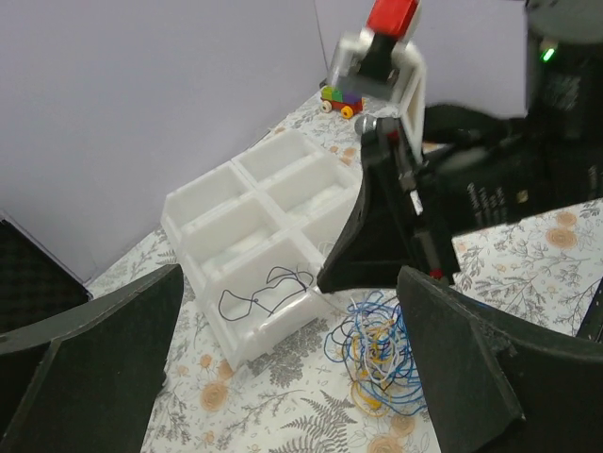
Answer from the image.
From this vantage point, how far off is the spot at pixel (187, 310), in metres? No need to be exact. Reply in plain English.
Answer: That's 0.62 m.
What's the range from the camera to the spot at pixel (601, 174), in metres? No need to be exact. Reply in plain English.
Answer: That's 0.19 m.
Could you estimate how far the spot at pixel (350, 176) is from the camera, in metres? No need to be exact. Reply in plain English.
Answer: Looks like 0.68 m.
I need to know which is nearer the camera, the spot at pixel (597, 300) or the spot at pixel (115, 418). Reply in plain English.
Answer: the spot at pixel (115, 418)
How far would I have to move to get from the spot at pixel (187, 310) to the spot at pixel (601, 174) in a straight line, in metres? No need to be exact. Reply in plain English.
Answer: I get 0.57 m.
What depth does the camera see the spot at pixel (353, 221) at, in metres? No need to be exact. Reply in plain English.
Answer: The depth is 0.25 m.
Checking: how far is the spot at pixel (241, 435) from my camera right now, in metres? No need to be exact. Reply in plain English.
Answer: Roughly 0.47 m from the viewpoint.
